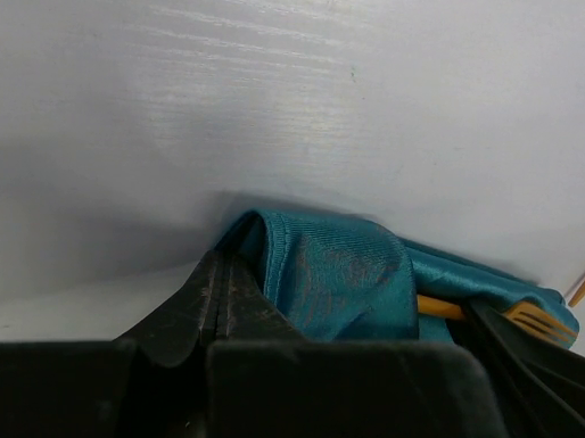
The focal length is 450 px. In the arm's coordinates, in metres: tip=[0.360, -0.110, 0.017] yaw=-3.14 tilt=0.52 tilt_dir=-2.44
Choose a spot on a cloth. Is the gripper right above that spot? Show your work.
Cloth: at (343, 278)
Where the gripper would land: (220, 250)
Gap right in the image ≈ 0.043 m
Gap up in the image ≈ -0.016 m
Image right, in the arm's axes = (cos(yaw), sin(yaw)) = (cos(-3.14), sin(-3.14)) = (-1.000, -0.002)
Image up, in the arm's axes = (-sin(yaw), cos(yaw)) = (0.002, -1.000)
Move = gap right × image right + gap up × image up = 0.043 × (-1.000, -0.002) + (-0.016) × (0.002, -1.000) = (-0.043, 0.016) m
Target = tip + move = (0.360, -0.110) + (-0.043, 0.016) = (0.317, -0.094) m
Distance to move = √((-0.043)² + 0.016²) = 0.046 m
Lined up (within 0.02 m)? 0.046 ≥ 0.02, so no
